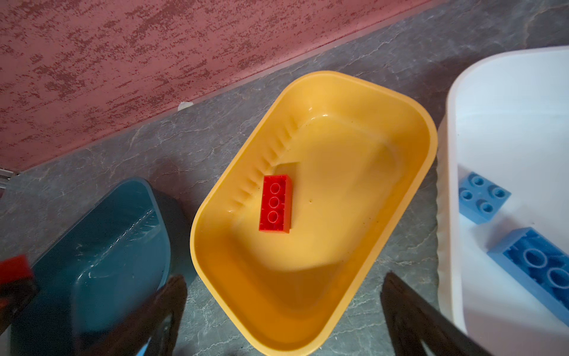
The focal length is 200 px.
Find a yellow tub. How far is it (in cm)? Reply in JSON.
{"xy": [342, 134], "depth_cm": 25.9}
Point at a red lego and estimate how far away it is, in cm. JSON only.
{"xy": [277, 184], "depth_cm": 24.5}
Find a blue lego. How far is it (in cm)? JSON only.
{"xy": [483, 197], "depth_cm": 17.7}
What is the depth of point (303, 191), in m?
0.253
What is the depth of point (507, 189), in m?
0.188
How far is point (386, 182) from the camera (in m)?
0.225
